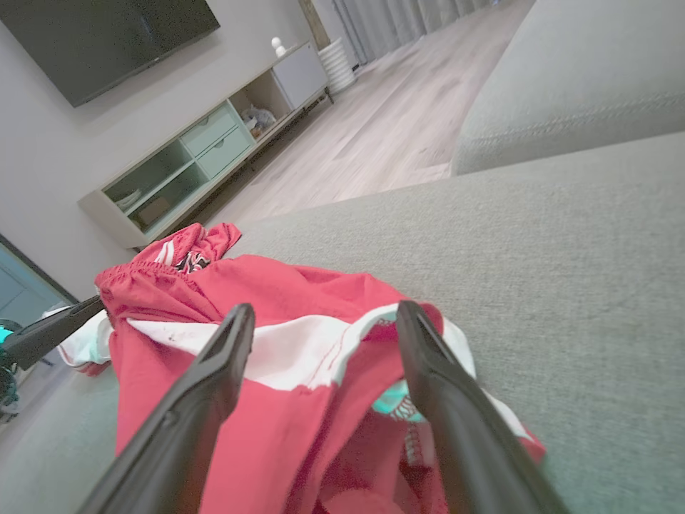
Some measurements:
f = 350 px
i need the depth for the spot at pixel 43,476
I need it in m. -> About 0.29m.
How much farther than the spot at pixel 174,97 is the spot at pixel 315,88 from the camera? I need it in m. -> The spot at pixel 315,88 is farther by 0.48m.
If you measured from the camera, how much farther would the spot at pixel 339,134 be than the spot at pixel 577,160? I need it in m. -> I'd say 1.92m.
